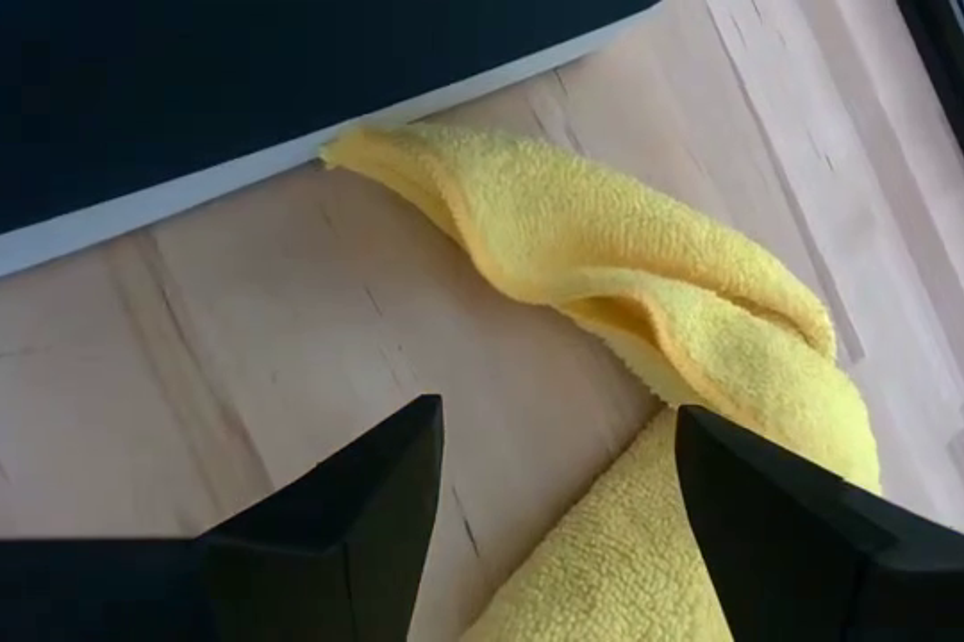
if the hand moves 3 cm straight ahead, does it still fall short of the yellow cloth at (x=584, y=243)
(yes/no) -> Yes
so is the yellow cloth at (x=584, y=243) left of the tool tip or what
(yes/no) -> No
